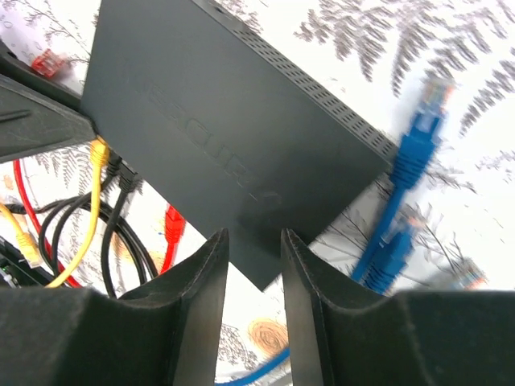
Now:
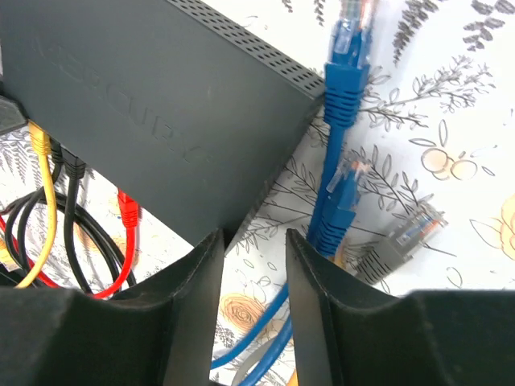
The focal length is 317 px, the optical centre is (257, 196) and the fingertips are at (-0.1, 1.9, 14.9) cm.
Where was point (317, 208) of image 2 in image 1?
[367, 253]
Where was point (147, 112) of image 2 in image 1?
[223, 149]
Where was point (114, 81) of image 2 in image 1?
[195, 116]
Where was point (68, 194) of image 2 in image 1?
[115, 205]
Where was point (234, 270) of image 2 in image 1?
[271, 298]
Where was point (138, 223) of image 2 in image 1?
[178, 240]
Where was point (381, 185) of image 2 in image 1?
[430, 240]
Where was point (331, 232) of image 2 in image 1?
[382, 277]
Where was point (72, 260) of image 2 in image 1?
[105, 269]
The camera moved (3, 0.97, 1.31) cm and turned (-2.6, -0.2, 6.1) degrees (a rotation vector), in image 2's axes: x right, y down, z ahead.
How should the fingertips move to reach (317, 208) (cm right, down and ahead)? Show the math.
Match in image 1: (367, 253)
Lens distortion: small
Corrected for the turn = (367, 253) rotated by (2.6, 0.2, -6.1) degrees = (372, 226)
Disparity in x = 372 - 317 = 55 px
Pixels from centre = 372 - 257 = 115 px
Depth = (focal length * move right - pixels from centre * move ahead) / disparity = (317 * 3 - 115 * 1.31) / 55 = (951 - 150.65) / 55 = 800.35 / 55 = 14.6 cm
Right of the camera = (x - centre x) * depth / focal length = (317 - 257) * 14.6 / 317 = 2.8 cm
Down from the camera = (y - centre y) * depth / focal length = (208 - 196) * 14.6 / 317 = 0.6 cm
Offset = (right, down, depth) - fingertips = (2.8, 0.6, 14.6) - (-0.1, 1.9, 14.9) = (2.9, -1.3, -0.3) cm
Would closing now pinch that exact spot? maybe
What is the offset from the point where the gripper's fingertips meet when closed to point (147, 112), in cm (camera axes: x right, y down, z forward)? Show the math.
Match in image 1: (223, 149)
Lens distortion: small
Corrected for the turn = (223, 149) rotated by (2.6, 0.2, -6.1) degrees = (218, 138)
Disparity in x = 218 - 147 = 71 px
Pixels from centre = 218 - 257 = -39 px
Depth = (focal length * move right - pixels from centre * move ahead) / disparity = (317 * 3 - (-39) * 1.31) / 71 = (951 - (-51.09)) / 71 = 1002.09 / 71 = 14.1 cm
Right of the camera = (x - centre x) * depth / focal length = (147 - 257) * 14.1 / 317 = -4.9 cm
Down from the camera = (y - centre y) * depth / focal length = (112 - 196) * 14.1 / 317 = -3.7 cm
Offset = (right, down, depth) - fingertips = (-4.9, -3.7, 14.1) - (-0.1, 1.9, 14.9) = (-4.8, -5.6, -0.8) cm
Would closing now pinch that exact spot? no
